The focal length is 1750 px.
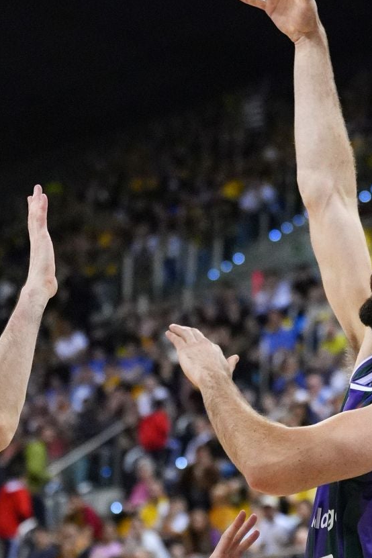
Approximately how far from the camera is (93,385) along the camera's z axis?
2426 centimetres

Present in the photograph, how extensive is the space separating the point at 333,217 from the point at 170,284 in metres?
19.5

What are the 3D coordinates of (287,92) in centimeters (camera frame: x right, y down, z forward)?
(173, -316, 2984)

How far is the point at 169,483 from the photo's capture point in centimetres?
2057

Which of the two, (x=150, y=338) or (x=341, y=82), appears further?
(x=341, y=82)

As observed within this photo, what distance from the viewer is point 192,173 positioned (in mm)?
28831

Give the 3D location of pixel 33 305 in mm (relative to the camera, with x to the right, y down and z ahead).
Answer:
(-391, 70, 4511)

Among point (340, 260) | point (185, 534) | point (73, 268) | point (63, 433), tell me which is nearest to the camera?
point (340, 260)

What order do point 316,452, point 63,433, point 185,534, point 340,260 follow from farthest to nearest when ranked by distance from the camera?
1. point 63,433
2. point 185,534
3. point 340,260
4. point 316,452

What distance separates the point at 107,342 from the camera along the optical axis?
994 inches

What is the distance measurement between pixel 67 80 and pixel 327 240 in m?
25.0

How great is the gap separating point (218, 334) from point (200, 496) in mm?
4142

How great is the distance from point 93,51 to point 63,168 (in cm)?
413

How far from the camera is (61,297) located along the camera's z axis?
2684 centimetres

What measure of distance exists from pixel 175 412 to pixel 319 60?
16.0m

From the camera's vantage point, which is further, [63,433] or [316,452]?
[63,433]

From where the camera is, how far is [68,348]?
25642mm

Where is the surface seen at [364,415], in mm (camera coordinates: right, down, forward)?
(500, 382, 4884)

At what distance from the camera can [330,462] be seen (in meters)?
4.82

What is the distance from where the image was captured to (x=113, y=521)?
20532 mm

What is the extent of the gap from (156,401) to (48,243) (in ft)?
57.4

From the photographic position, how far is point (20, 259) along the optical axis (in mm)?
29777

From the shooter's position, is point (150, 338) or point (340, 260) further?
point (150, 338)
